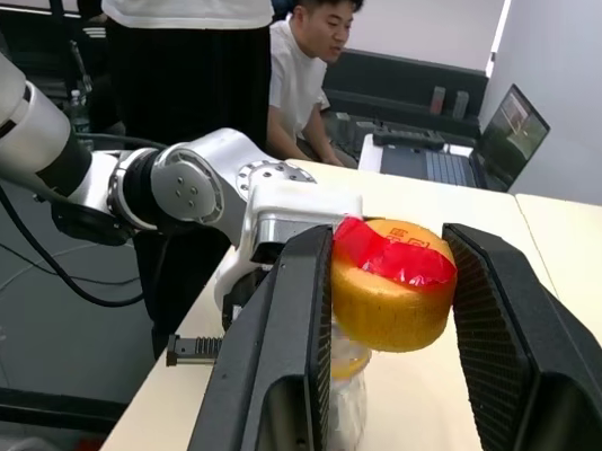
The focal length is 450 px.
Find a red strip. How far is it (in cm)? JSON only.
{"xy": [396, 261], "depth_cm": 8.6}
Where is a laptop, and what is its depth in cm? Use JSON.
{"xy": [515, 131], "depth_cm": 93.1}
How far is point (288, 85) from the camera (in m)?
1.284
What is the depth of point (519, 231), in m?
0.621
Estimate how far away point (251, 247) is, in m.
0.189
